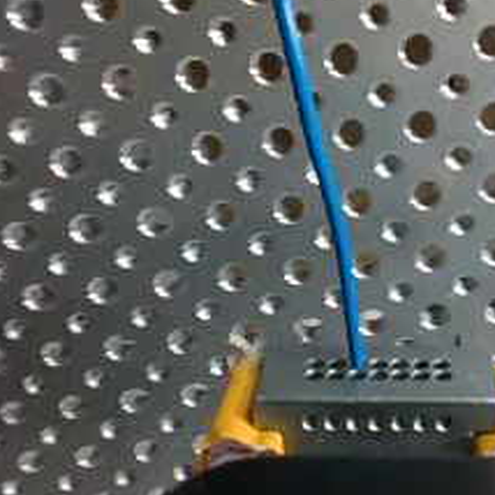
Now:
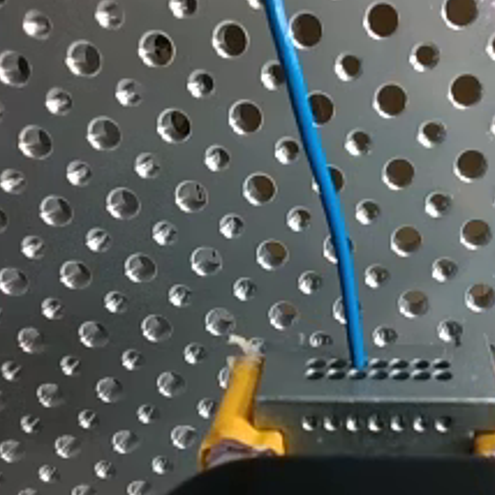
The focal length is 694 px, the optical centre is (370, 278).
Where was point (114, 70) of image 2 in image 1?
out of view
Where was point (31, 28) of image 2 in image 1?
out of view
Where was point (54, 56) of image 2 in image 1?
out of view
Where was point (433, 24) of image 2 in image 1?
out of view
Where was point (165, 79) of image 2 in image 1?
out of view
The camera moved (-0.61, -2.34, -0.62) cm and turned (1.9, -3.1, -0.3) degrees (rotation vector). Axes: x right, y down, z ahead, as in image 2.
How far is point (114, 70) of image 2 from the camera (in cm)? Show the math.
Match in image 1: out of view, so can't triangulate
Estimated depth: about 18.8 cm
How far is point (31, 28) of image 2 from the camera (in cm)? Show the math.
Match in image 1: out of view, so can't triangulate
Estimated depth: about 18.5 cm
